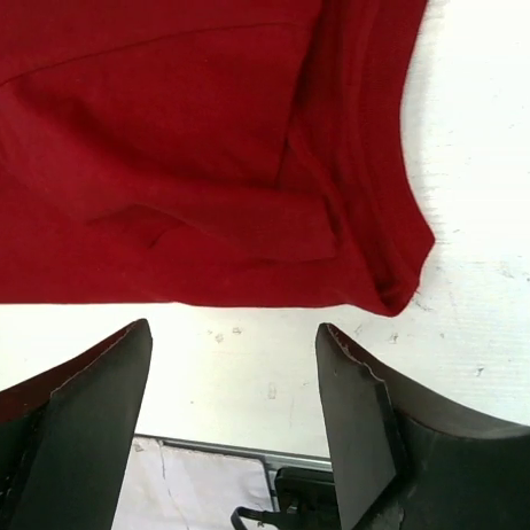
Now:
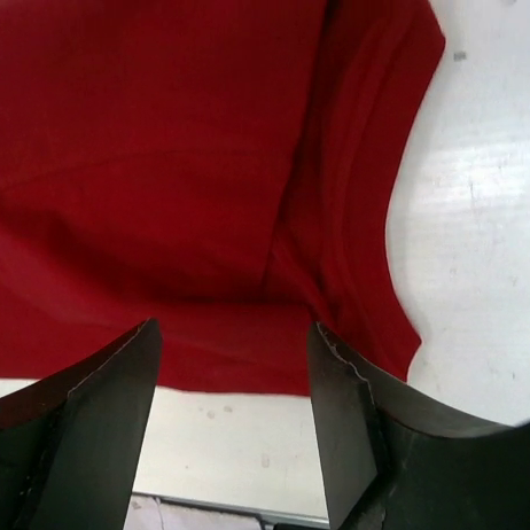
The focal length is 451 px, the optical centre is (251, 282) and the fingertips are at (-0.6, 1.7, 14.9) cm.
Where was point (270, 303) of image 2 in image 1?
[284, 195]
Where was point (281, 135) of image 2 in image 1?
[302, 5]
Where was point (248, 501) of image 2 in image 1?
[252, 441]
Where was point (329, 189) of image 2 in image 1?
[347, 62]
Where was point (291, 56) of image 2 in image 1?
out of view
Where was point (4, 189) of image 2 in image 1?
[31, 74]
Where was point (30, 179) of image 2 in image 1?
[56, 63]
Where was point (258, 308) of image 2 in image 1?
[273, 196]
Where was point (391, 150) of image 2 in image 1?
[410, 15]
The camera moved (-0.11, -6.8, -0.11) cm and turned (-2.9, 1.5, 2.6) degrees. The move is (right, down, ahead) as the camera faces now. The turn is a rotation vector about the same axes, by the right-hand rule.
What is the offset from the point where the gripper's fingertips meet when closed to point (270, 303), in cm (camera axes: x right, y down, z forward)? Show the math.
Same point in image 1: (284, 195)
Lens distortion: small
Without the rotation = (284, 195) rotated by (2.9, -1.5, -2.6) degrees = (268, 170)
Shift in y = 170 - 303 = -133 px
Pixels from centre = 170 - 282 = -112 px
Depth = (focal length * move down - pixels from centre * move ahead) / shift = (451 * (-6.8) - (-112) * (-0.11)) / (-133) = (-3066.8 - 12.32) / (-133) = -3079.12 / (-133) = 23.2 cm
Right of the camera = (x - centre x) * depth / focal length = (270 - 251) * 23.2 / 451 = 1.0 cm
Down from the camera = (y - centre y) * depth / focal length = (303 - 282) * 23.2 / 451 = 1.1 cm
Offset = (right, down, depth) - fingertips = (1.0, 1.1, 23.2) - (-0.6, 1.7, 14.9) = (1.6, -0.6, 8.3) cm
Is that point where the fingertips would close? no
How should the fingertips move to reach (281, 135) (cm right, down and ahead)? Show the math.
Same point in image 1: (302, 5)
Lens distortion: small
Without the rotation = (302, 5) rotated by (2.9, -1.5, -2.6) degrees = (278, -29)
Shift in y = -29 - 135 = -164 px
Pixels from centre = -29 - 282 = -311 px
Depth = (focal length * move down - pixels from centre * move ahead) / shift = (451 * (-6.8) - (-311) * (-0.11)) / (-164) = (-3066.8 - 34.21) / (-164) = -3101.01 / (-164) = 18.9 cm
Right of the camera = (x - centre x) * depth / focal length = (281 - 251) * 18.9 / 451 = 1.3 cm
Down from the camera = (y - centre y) * depth / focal length = (135 - 282) * 18.9 / 451 = -6.2 cm
Offset = (right, down, depth) - fingertips = (1.3, -6.2, 18.9) - (-0.6, 1.7, 14.9) = (1.9, -7.9, 4.0) cm
Is that point where the fingertips would close? no
